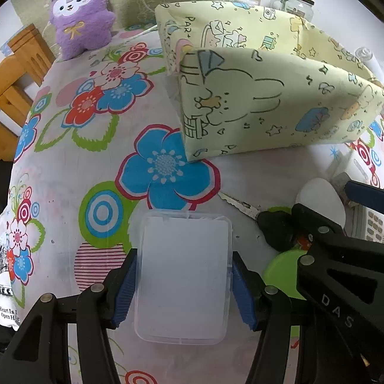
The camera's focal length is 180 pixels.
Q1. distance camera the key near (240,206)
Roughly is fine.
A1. 14 centimeters

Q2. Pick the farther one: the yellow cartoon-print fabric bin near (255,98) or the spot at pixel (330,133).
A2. the spot at pixel (330,133)

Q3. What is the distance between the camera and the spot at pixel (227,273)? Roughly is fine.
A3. 10 centimeters

